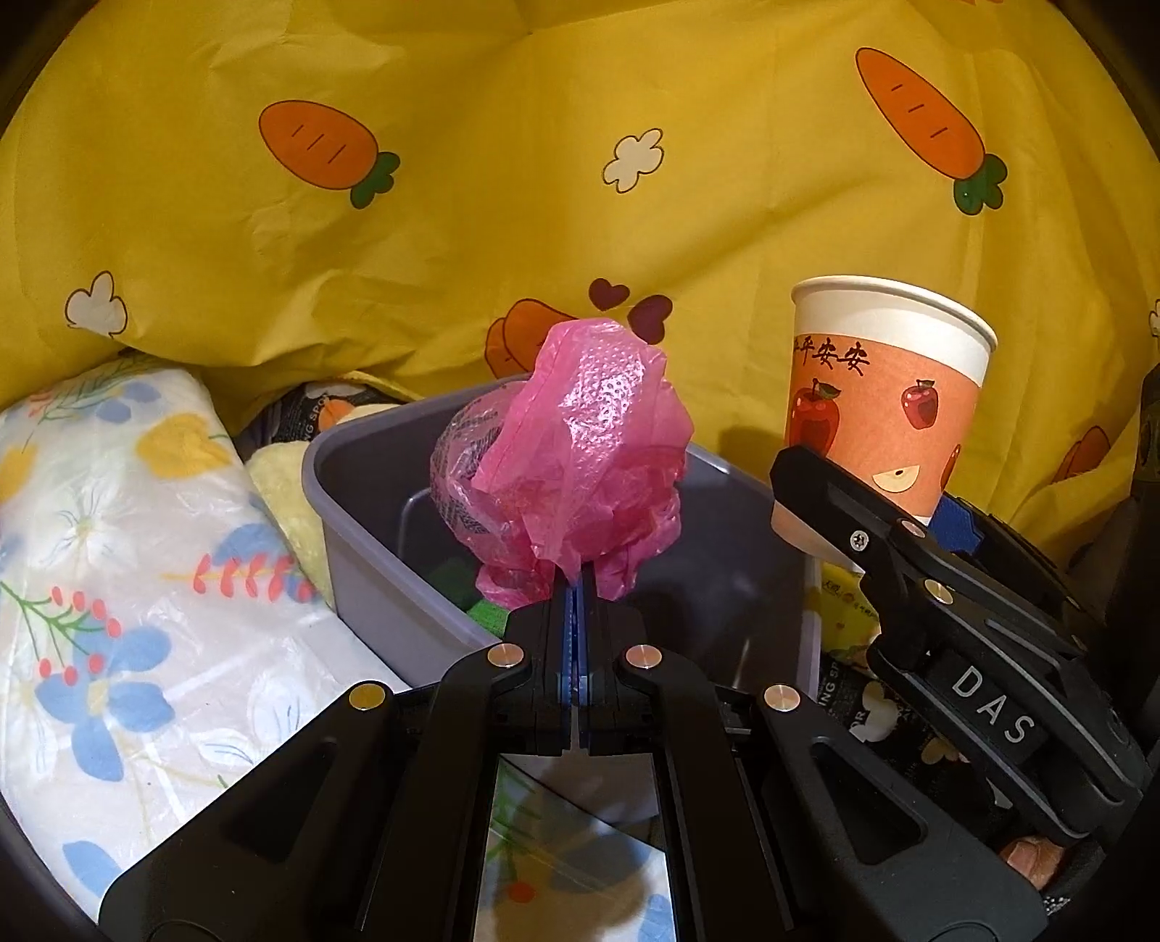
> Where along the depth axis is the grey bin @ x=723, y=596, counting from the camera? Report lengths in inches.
12.4 in
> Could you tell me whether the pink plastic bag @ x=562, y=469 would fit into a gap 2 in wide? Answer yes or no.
no
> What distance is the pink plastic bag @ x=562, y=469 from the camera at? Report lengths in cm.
9.4 cm
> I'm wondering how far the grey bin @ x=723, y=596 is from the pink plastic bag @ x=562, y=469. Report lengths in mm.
269 mm
